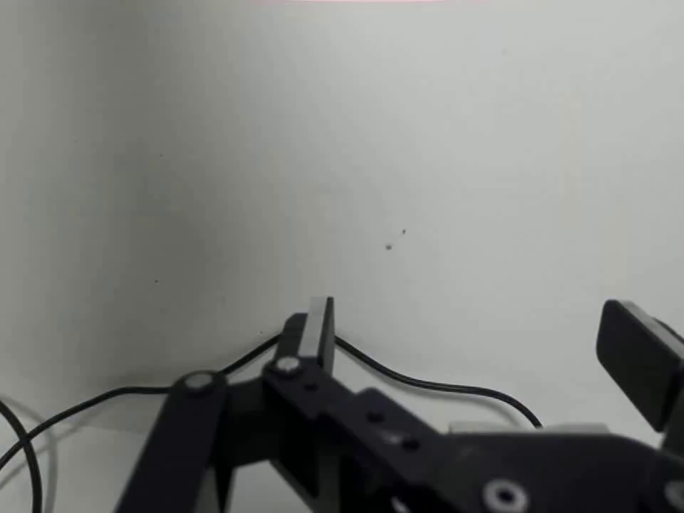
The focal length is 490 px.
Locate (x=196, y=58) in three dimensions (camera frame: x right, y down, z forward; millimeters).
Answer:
(-103, -140, 352)

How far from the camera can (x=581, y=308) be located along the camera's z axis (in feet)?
1.357

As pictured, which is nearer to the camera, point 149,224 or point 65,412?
point 149,224

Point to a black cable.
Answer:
[426, 385]

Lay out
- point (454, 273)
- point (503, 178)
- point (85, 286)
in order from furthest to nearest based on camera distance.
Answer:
point (85, 286) > point (454, 273) > point (503, 178)

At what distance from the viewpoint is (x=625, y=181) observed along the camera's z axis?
0.360 m

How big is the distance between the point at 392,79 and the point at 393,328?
21.4cm

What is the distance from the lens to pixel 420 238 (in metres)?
0.398

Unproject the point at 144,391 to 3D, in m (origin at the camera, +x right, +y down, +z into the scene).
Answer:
(-0.192, 0.132, 0.487)

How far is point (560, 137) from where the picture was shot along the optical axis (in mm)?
351

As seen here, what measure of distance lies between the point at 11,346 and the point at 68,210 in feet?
0.559

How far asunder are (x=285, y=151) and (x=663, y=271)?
324 millimetres

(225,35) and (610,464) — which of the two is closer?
(610,464)

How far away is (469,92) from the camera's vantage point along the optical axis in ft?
1.128

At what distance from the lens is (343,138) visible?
36.7cm

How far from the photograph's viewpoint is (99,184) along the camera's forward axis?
1.323 ft

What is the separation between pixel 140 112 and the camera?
37.3 cm

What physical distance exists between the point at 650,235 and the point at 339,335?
0.898 ft
